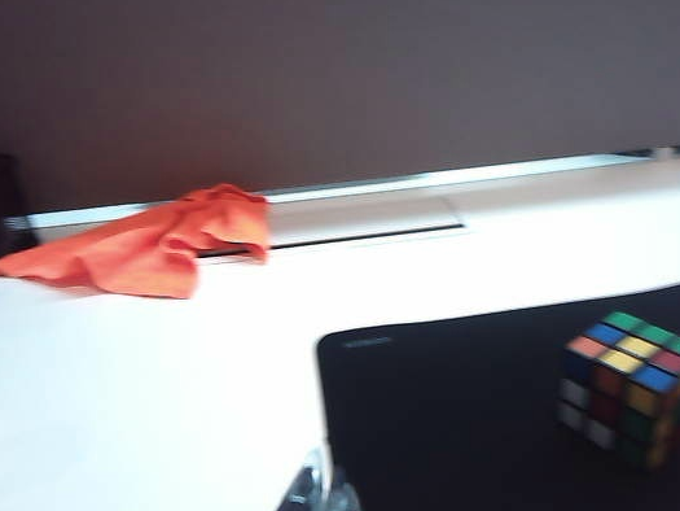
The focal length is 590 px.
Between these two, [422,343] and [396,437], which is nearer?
[396,437]

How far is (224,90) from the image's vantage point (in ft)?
2.154

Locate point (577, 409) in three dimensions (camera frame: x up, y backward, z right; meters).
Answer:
(-0.091, -0.340, 0.140)

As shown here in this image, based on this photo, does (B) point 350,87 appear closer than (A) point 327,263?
No

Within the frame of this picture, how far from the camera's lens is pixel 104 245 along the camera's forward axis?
0.581m

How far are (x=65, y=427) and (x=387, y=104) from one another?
470 mm

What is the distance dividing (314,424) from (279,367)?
6.8 centimetres

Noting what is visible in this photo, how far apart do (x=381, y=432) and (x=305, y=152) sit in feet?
1.366

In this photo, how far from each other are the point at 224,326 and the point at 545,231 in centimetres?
34.0

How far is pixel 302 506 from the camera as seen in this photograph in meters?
0.086

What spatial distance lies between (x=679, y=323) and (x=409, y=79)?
1.285ft

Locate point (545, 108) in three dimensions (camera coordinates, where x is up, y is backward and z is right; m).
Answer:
(0.181, -0.711, 0.253)

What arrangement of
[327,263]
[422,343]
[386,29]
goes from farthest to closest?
[386,29] > [327,263] > [422,343]

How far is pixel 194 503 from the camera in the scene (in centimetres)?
33.2

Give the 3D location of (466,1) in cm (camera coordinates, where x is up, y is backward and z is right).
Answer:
(27.8, -64.0, 13.9)

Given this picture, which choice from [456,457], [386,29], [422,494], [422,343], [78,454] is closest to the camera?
[422,494]

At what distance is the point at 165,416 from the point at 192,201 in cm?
32.8

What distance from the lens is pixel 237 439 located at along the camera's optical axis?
1.228 feet

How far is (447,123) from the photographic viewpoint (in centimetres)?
70.6

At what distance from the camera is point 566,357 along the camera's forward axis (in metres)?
0.334

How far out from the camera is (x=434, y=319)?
0.474 metres

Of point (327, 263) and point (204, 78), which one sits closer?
point (327, 263)

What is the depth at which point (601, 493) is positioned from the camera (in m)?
0.305
